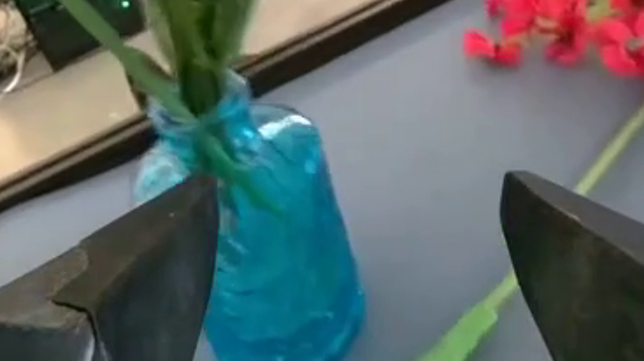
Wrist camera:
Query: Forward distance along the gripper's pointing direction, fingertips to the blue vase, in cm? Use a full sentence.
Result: The approach-axis offset between the TCP and the blue vase is 5.5 cm.
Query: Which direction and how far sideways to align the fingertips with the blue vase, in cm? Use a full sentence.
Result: The sideways correction needed to align the end effector with the blue vase is 1.8 cm left.
